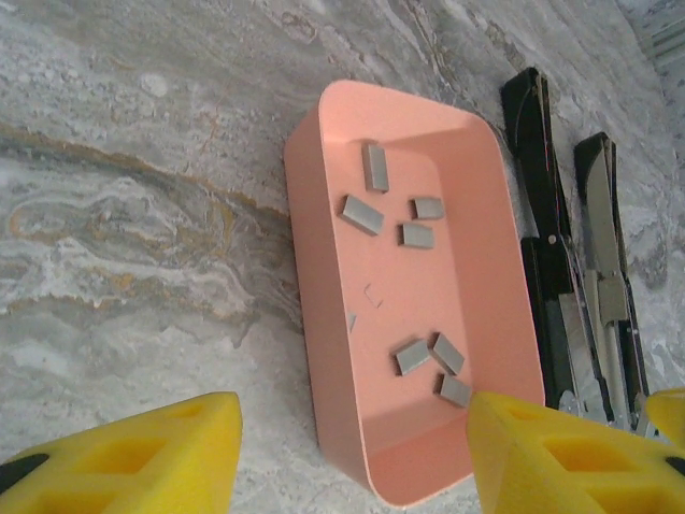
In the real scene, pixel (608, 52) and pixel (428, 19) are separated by 0.372 m, point to point.
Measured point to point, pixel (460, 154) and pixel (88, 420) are 0.226 m apart.
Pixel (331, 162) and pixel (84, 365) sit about 0.145 m from each other.
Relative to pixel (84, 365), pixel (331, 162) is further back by 0.079 m.
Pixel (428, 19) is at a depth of 0.308 m.
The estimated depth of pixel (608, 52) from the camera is 0.535 m.
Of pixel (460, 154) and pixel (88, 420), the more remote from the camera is pixel (460, 154).
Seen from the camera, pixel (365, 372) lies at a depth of 0.215 m.
